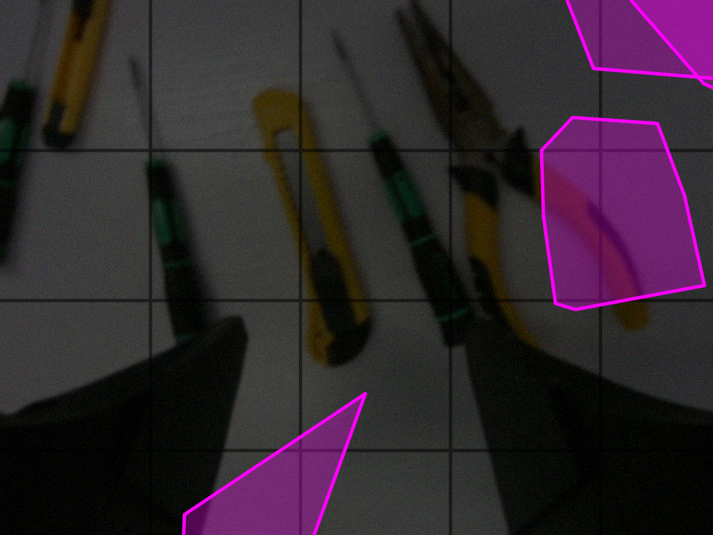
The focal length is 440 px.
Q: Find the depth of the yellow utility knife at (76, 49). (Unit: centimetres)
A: 20.2 cm
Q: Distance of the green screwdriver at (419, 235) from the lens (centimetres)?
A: 18.5 cm
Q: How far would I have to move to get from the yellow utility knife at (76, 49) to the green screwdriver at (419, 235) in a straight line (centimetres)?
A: 18.1 cm
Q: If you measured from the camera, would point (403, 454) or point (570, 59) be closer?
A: Point (570, 59)
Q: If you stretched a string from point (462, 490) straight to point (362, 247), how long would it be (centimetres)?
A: 12.8 cm
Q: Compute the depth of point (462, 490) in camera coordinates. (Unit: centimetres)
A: 21.2 cm
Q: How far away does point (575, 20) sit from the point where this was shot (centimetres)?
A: 17.4 cm
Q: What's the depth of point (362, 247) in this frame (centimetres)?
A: 20.0 cm
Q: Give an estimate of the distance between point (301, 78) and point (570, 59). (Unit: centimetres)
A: 11.3 cm
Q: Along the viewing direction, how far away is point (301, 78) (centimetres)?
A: 19.3 cm
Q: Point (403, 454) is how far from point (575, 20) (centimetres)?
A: 20.5 cm
